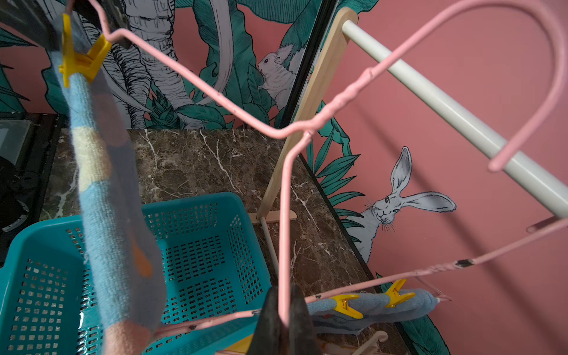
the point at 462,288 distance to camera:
0.41m
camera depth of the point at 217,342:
0.29m
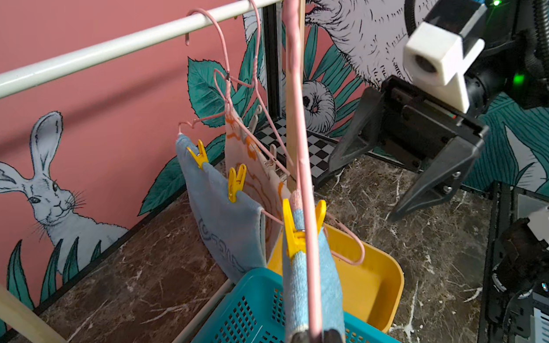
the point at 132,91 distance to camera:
0.65m
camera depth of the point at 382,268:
0.56m
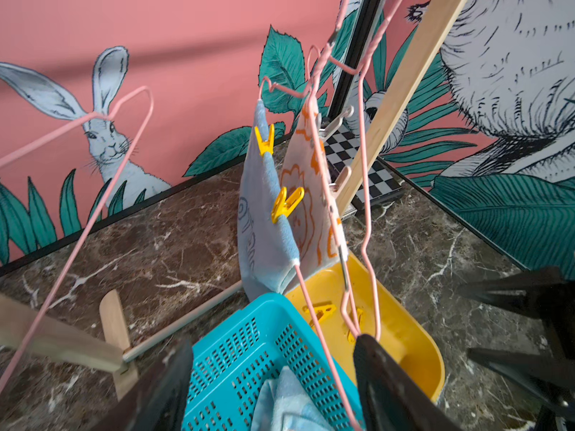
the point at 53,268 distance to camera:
0.41m
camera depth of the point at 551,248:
0.60m
